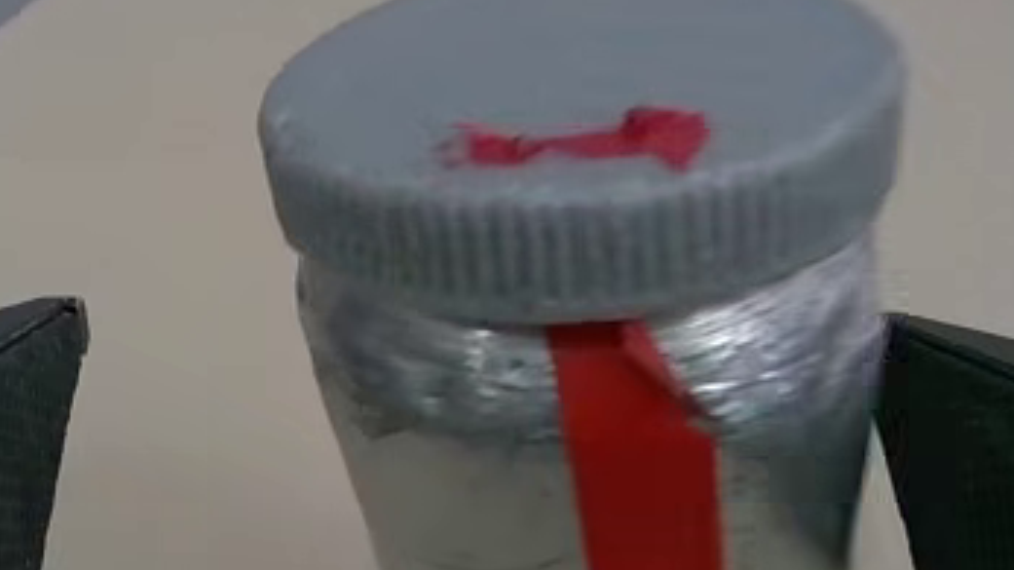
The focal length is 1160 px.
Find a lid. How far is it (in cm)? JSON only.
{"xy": [577, 138], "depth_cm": 7.5}
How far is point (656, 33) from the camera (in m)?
0.088
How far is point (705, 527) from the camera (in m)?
0.078
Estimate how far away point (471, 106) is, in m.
0.081
